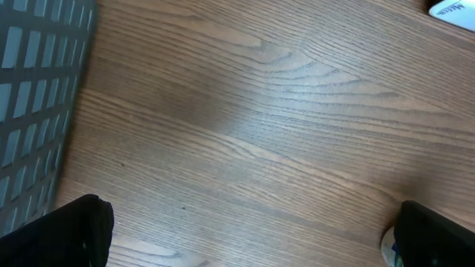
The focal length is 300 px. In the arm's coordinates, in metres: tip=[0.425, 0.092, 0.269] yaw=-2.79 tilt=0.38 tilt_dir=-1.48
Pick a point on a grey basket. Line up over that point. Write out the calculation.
Grey basket: at (23, 7)
Going straight down, the gripper lands at: (227, 113)
Gap right in the image ≈ -0.130 m
Gap up in the image ≈ 0.086 m
Image right, in the arm's axes = (cos(yaw), sin(yaw)) = (cos(-2.79), sin(-2.79)) = (-0.939, -0.344)
Image up, in the arm's axes = (-sin(yaw), cos(yaw)) = (0.344, -0.939)
Move = gap right × image right + gap up × image up = -0.130 × (-0.939, -0.344) + 0.086 × (0.344, -0.939) = (0.152, -0.036) m
Target = tip + move = (0.425, 0.092) + (0.152, -0.036) = (0.577, 0.056) m
Distance to move = √(0.152² + (-0.036)²) = 0.156 m
Lined up already (within 0.02 m)? 0.156 ≥ 0.02, so no
